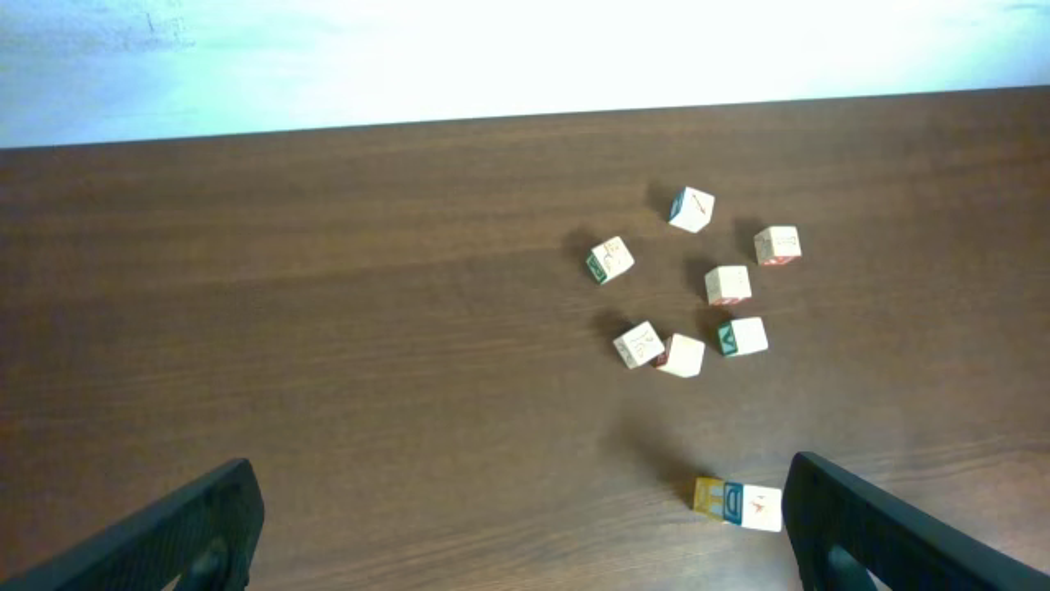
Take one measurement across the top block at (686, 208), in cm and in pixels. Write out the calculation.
True span ≈ 3.9 cm
Edge pixels: (673, 203), (711, 217)
Span in pixels = √((711 - 673)² + (217 - 203)²) = 40 px
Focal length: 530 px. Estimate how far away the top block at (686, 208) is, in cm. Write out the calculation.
Distance from the camera = focal length × true span / span in pixels = 530 × 3.9 / 40 = 51.7 cm
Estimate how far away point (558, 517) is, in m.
0.46
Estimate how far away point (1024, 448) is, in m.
0.54
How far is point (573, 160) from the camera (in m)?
0.55
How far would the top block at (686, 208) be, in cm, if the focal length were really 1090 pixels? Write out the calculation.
Distance from the camera = focal length × true span / span in pixels = 1090 × 3.9 / 40 = 106.3 cm
